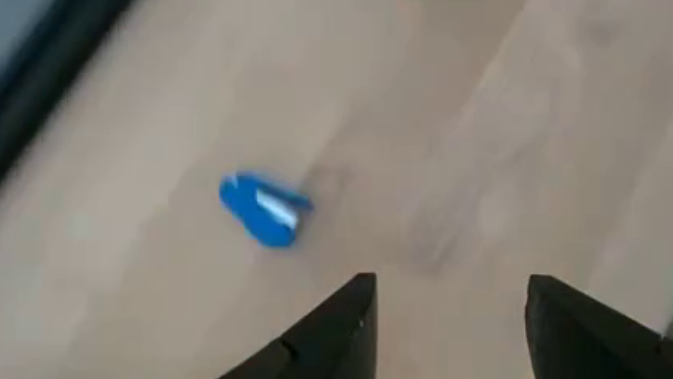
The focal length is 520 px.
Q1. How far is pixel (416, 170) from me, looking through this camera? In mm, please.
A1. Looks like 239 millimetres.

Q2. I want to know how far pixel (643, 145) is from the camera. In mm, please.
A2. I'd estimate 234 millimetres.

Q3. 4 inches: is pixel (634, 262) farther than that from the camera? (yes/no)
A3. yes

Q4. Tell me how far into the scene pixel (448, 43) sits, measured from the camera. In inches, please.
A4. The camera is 9.6 inches from pixel (448, 43).

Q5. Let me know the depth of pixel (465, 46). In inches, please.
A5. Depth: 9.6 inches.

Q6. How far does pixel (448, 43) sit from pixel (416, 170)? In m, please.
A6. They're about 0.064 metres apart.

